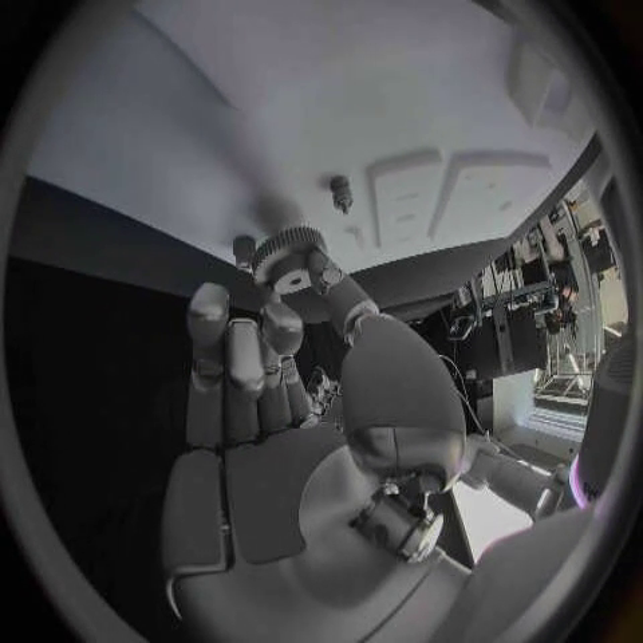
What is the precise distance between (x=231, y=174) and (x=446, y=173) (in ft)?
0.496

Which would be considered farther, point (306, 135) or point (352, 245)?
point (352, 245)

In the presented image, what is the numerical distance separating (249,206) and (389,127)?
0.339 feet

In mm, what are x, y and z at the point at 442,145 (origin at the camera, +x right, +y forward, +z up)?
(81, 77, 90)

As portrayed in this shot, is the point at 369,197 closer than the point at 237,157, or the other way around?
the point at 237,157

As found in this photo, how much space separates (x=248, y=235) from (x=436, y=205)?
17.2 centimetres

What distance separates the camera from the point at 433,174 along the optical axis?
96 mm

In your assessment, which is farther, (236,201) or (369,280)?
(369,280)

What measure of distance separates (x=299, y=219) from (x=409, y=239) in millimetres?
130

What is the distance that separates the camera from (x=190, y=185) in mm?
87

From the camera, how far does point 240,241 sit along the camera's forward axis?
0.149 m

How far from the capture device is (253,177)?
3.83 inches

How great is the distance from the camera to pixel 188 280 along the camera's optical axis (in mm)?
215

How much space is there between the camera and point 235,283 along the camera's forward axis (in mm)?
258

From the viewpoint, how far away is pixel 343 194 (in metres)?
0.107

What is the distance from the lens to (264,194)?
0.114 metres

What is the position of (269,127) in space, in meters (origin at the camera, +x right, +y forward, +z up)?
(-0.024, 0.070, 0.079)

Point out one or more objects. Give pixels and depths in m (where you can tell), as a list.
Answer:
- board [336,82]
- short peg [343,194]: 0.107 m
- gear [288,253]: 0.121 m
